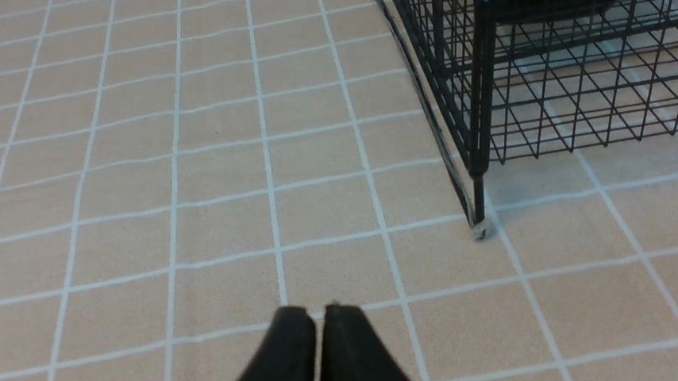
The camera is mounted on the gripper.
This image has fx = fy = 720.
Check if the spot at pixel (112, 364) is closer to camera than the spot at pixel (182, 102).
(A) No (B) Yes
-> B
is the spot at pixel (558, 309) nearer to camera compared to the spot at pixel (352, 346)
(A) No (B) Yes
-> A
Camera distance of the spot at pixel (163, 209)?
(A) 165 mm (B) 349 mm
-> B
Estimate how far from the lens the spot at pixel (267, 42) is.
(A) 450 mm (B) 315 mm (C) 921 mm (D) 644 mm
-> A
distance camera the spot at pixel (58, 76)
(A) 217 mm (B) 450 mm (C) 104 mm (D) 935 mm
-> B
